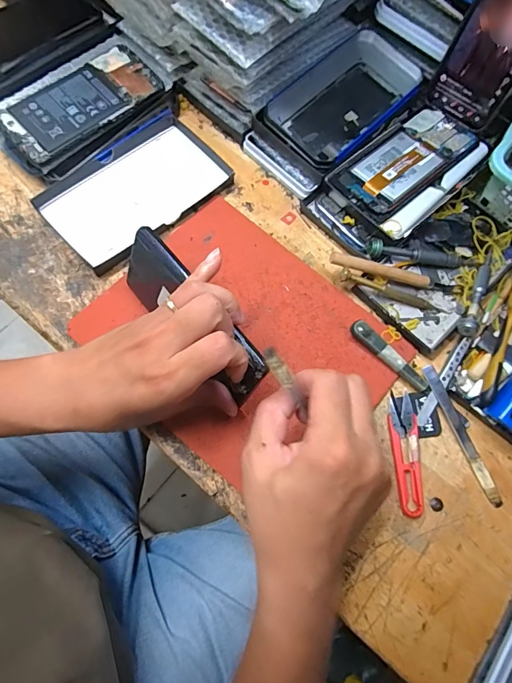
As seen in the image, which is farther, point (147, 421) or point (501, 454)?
point (501, 454)

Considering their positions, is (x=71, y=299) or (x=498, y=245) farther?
(x=498, y=245)

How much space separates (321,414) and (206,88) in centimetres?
38.5

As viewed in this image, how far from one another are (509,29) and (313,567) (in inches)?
18.44

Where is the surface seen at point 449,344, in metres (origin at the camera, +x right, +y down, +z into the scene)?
(0.184, 0.003, 0.388)

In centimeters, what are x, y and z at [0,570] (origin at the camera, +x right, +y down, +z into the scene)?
(-20.0, 17.9, 31.8)

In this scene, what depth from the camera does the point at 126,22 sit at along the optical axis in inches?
17.44

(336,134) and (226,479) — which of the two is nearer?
(226,479)

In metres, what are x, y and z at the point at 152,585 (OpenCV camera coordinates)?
(-0.111, 0.260, 0.435)

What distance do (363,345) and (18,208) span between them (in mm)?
362

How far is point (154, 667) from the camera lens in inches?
14.80

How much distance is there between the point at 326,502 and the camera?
0.732 feet

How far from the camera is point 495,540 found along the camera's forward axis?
33.3 centimetres

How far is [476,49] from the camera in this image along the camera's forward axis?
0.384 m

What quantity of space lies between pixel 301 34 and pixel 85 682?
567 millimetres

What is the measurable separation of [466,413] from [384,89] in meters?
0.352

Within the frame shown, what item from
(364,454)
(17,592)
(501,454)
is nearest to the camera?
(364,454)

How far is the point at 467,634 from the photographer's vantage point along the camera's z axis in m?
0.307

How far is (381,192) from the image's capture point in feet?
1.318

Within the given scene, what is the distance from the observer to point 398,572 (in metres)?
0.320

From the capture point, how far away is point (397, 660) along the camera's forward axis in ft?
0.981

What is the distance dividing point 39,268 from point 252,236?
8.12 inches

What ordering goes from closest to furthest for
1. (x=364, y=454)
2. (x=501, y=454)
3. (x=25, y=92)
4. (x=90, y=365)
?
1. (x=364, y=454)
2. (x=90, y=365)
3. (x=501, y=454)
4. (x=25, y=92)
